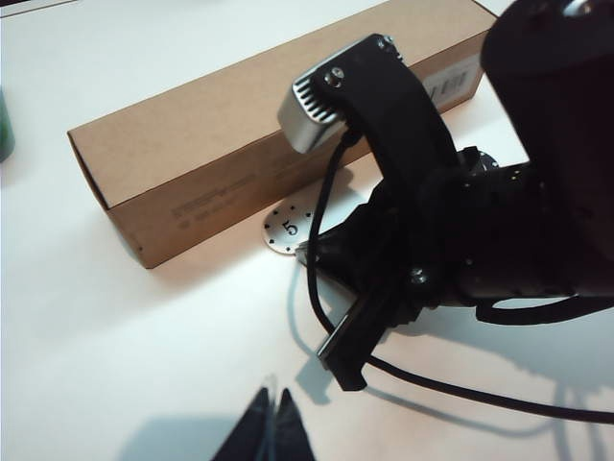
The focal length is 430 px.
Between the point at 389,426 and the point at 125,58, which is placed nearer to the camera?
the point at 389,426

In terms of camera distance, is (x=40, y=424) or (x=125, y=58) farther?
(x=125, y=58)

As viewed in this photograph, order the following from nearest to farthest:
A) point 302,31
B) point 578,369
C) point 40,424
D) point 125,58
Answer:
point 40,424 < point 578,369 < point 125,58 < point 302,31

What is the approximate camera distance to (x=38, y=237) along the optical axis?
11.33 inches

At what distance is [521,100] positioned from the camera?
119 millimetres

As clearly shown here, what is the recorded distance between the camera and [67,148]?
1.068 feet

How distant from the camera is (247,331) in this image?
26.1cm

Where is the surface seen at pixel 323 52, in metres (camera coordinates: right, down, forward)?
(0.006, -0.118, 0.288)

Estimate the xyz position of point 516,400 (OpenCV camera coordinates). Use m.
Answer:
(0.113, 0.094, 0.245)

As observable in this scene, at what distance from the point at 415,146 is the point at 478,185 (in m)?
0.031

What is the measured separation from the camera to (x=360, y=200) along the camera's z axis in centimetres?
31.0

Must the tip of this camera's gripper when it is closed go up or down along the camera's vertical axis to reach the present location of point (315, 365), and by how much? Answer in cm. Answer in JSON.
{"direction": "down", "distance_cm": 3.9}

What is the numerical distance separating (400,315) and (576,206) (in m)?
0.085

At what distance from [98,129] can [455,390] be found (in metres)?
0.250

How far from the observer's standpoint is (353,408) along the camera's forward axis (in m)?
0.241

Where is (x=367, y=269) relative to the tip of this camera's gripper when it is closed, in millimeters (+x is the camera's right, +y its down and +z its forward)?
(33, -21, 97)

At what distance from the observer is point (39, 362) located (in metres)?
0.248

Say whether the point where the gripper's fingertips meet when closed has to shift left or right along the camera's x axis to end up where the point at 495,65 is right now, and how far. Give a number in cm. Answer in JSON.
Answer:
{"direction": "right", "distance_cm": 6.0}

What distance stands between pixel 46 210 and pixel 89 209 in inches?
1.13

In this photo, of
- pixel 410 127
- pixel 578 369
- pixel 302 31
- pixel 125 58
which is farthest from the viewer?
pixel 302 31

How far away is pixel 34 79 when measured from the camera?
361 millimetres

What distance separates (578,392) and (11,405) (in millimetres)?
316

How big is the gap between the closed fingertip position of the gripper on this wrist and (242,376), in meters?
0.162

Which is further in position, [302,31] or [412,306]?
[302,31]

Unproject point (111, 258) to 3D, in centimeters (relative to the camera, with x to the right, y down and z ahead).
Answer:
(-13.1, 1.7, 28.2)

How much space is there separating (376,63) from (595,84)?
4.09 inches

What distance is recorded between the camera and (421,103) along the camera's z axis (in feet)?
0.634
